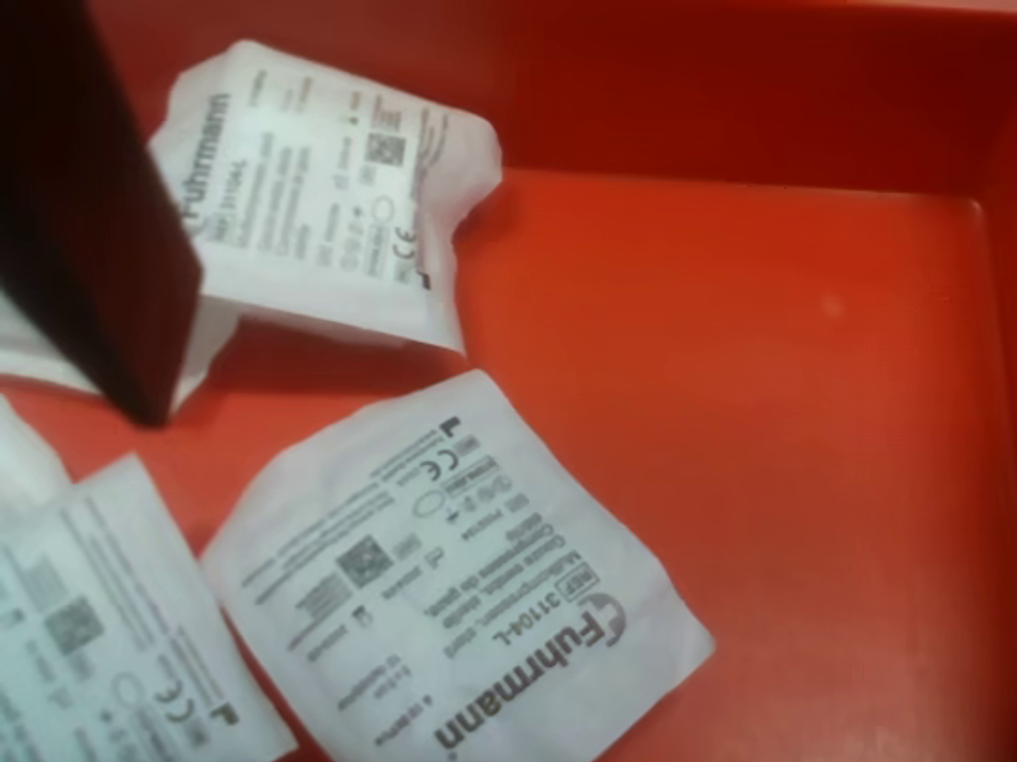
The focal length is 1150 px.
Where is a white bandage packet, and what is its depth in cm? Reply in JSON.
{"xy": [460, 623], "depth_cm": 21.6}
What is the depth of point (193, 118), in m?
0.263
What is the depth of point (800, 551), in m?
0.259
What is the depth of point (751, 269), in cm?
29.5
